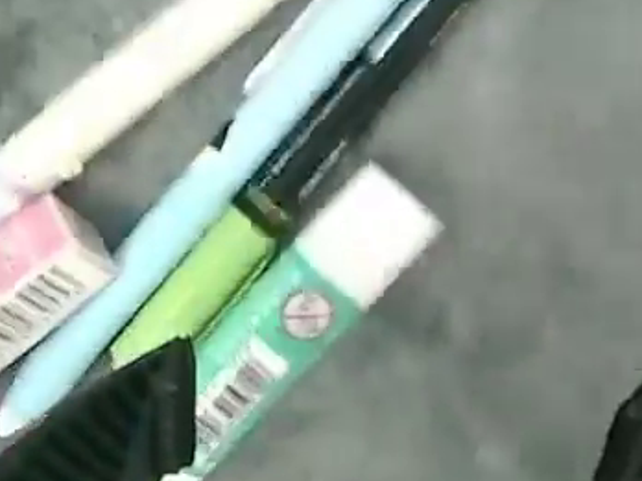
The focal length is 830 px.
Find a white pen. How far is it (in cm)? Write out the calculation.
Position in the image: (32, 164)
Edges: (11, 135), (55, 187)
Size in the image = √((55 − 11)² + (187 − 135)²) = 68 px
True size ≈ 1.3 cm
Distance = focal length × true size / size in the image = 830 × 1.3 / 68 = 15.9 cm
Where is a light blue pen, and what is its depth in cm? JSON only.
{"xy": [251, 148], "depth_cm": 16.0}
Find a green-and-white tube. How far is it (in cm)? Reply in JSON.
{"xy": [297, 314], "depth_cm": 15.9}
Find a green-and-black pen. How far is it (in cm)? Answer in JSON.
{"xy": [399, 54], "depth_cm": 16.0}
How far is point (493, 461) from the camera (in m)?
0.186
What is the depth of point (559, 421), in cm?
18.6
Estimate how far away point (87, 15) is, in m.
0.162
